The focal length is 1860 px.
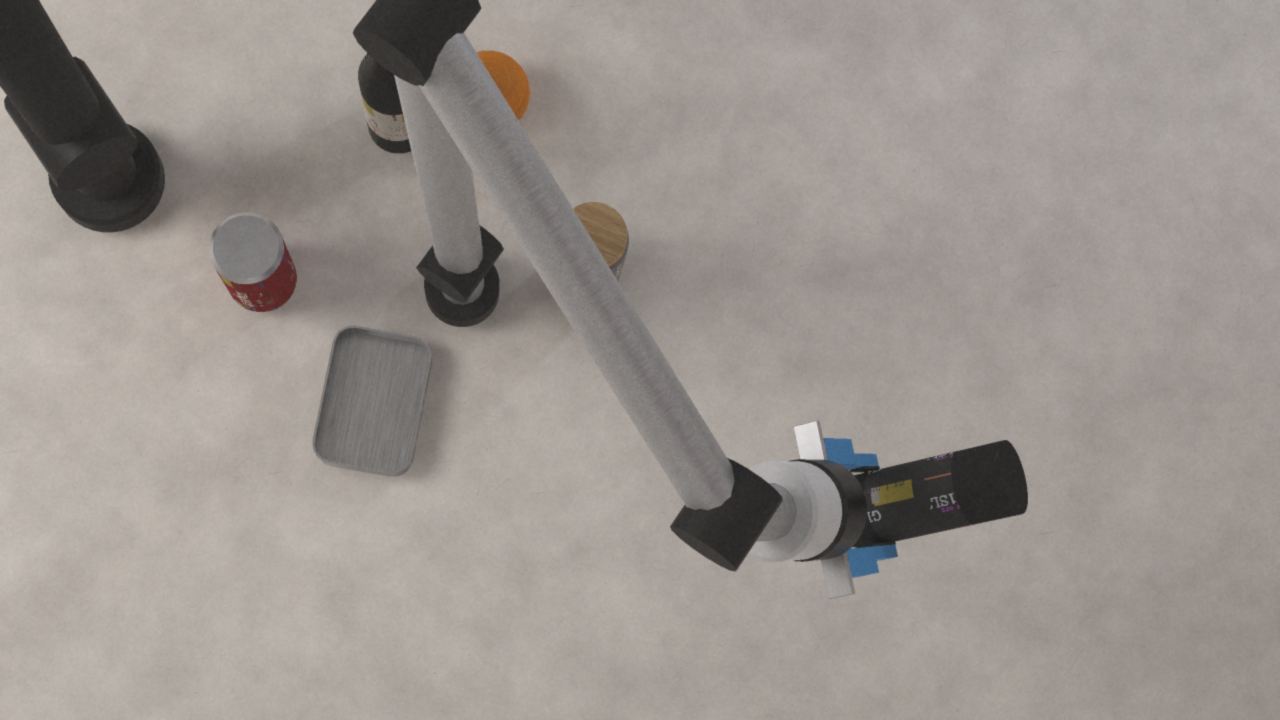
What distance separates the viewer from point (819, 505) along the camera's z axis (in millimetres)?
1323

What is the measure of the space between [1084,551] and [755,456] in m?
0.329

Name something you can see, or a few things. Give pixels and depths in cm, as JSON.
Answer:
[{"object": "bottle", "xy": [943, 493], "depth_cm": 146.0}]

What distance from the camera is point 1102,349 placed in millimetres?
1825

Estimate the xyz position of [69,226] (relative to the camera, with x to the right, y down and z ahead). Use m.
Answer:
(-0.543, -0.127, 1.769)

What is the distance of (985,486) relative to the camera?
4.737 ft

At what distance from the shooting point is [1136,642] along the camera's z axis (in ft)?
5.810

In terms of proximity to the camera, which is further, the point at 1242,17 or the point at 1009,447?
the point at 1242,17

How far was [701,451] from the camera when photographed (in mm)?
1236

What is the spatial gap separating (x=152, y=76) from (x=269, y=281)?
0.282 m

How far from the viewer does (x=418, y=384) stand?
5.782 feet

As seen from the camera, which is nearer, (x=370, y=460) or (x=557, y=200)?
(x=557, y=200)

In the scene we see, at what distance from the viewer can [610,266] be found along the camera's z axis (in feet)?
5.471

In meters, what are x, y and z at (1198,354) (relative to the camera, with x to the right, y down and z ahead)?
(0.550, -0.005, 1.832)

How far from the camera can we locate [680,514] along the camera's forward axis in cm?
126.6

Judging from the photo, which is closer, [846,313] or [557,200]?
[557,200]

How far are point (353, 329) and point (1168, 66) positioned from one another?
0.862 metres

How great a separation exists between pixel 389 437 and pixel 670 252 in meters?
0.325
